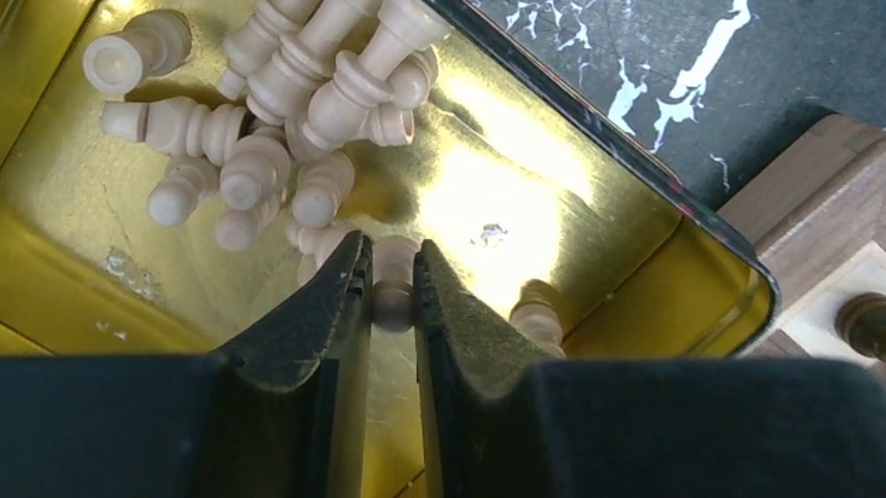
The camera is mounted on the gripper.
What's the pale tan chessmen at (138, 53)'s width? Answer in a sentence.
Width-wise, the pale tan chessmen at (138, 53) comes in at 0.5 inches.
width of the pale pawn at (326, 177)? Answer in a sentence.
The real-world width of the pale pawn at (326, 177) is close to 0.5 inches.
